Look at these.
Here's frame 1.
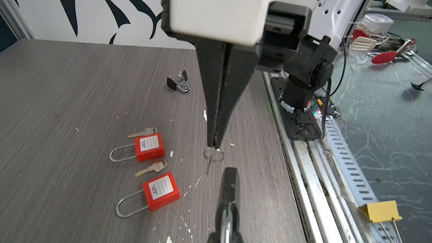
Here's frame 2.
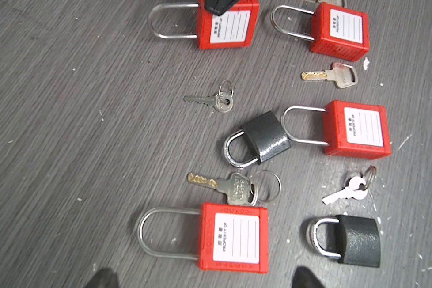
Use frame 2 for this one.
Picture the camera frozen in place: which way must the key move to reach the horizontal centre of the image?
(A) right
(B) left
(B) left
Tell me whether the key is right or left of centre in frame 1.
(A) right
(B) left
(B) left
